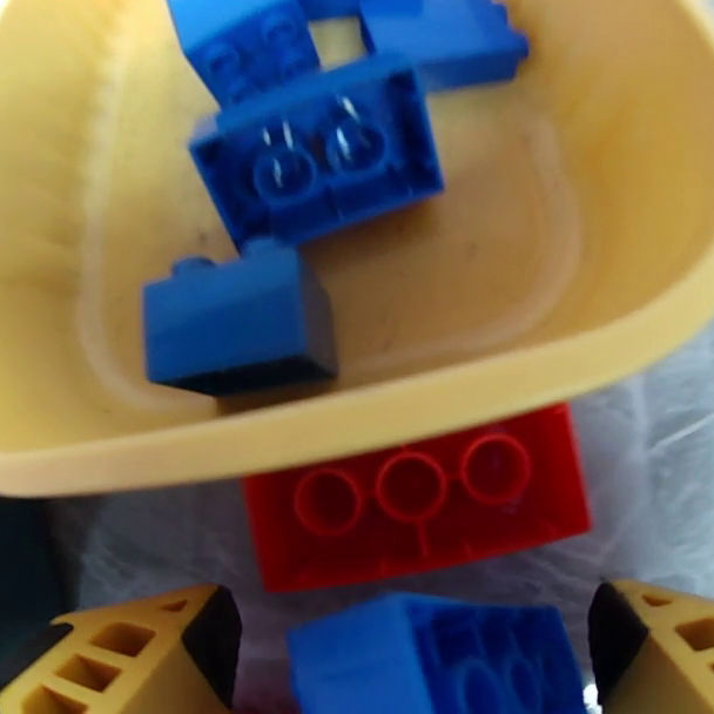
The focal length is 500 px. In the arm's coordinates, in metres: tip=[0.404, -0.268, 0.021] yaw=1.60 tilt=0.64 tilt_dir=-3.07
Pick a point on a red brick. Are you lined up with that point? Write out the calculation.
Red brick: at (421, 492)
Going straight down, the gripper lands at: (428, 589)
Error right in the image ~ -0.002 m
Error up in the image ~ 0.025 m
Image right, in the arm's axes = (cos(yaw), sin(yaw)) = (cos(1.60), sin(1.60)) = (-0.029, 1.000)
Image up, in the arm's axes = (-sin(yaw), cos(yaw)) = (-1.000, -0.029)
Move = error right * image right + error up * image up = -0.002 * (-0.029, 1.000) + 0.025 * (-1.000, -0.029) = (-0.025, -0.003) m
Goal = tip + move = (0.404, -0.268) + (-0.025, -0.003) = (0.379, -0.271) m
Distance to move = sqrt((-0.025)**2 + (-0.003)**2) = 0.025 m
Lined up (within 0.02 m)? 0.025 >= 0.02, so no
